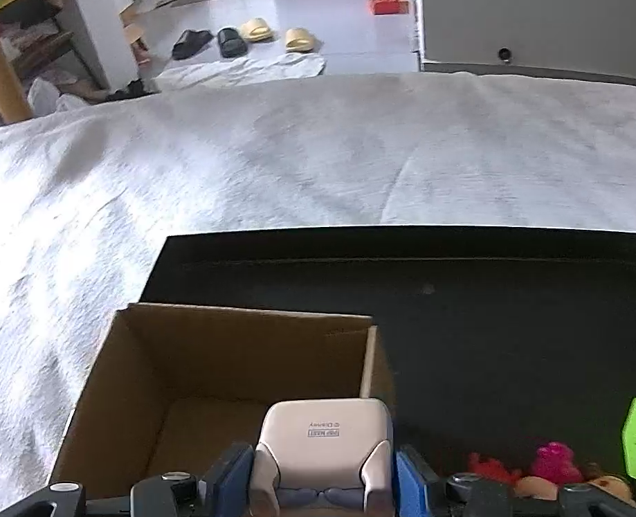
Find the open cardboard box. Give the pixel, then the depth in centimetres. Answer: <198, 379>, 32.9cm
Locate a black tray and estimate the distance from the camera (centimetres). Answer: <517, 303>, 38.0cm
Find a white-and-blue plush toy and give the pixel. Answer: can't see any white-and-blue plush toy
